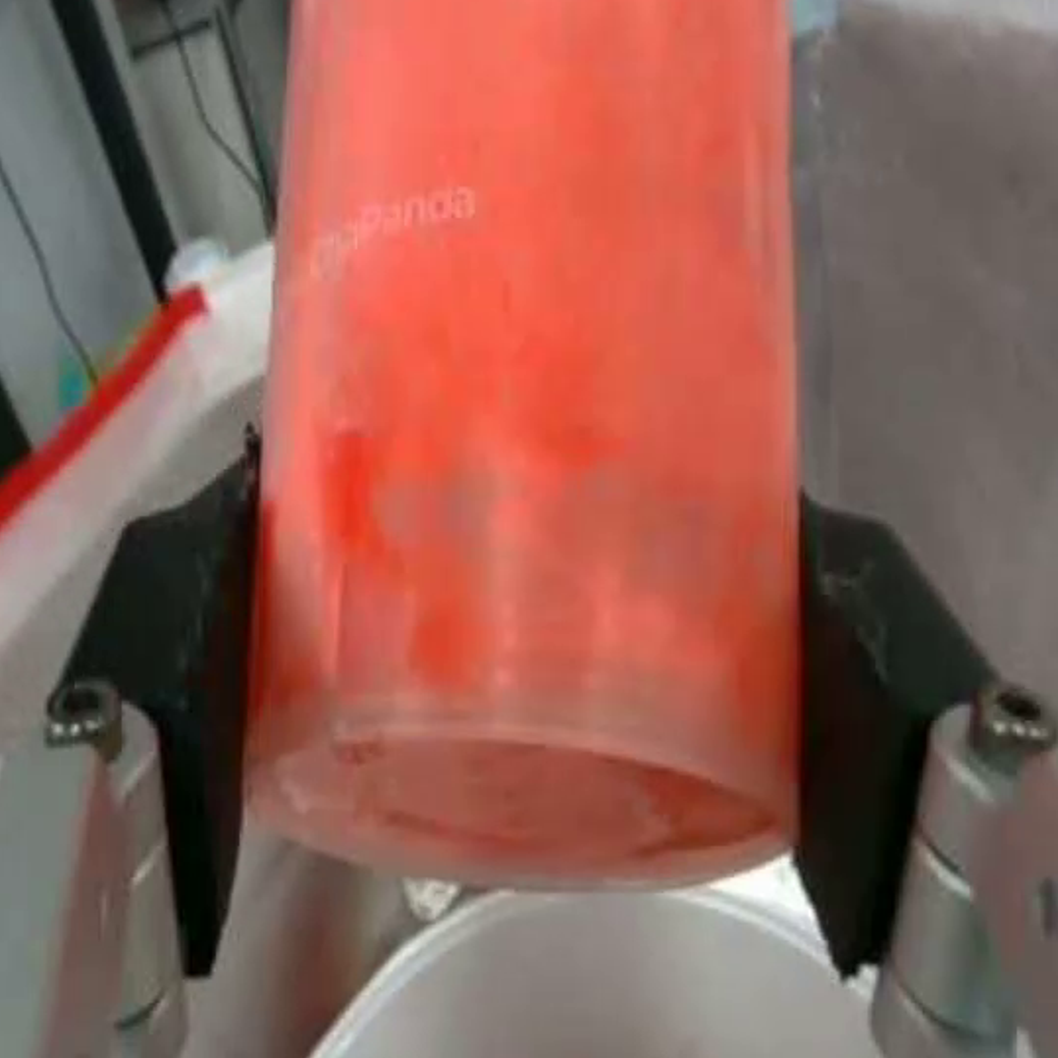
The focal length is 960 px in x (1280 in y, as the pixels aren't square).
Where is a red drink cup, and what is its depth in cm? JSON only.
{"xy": [532, 401], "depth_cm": 9.0}
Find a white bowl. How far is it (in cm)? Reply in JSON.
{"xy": [581, 1027], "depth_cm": 36.0}
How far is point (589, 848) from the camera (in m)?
0.119
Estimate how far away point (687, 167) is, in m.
0.096
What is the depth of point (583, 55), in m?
0.095
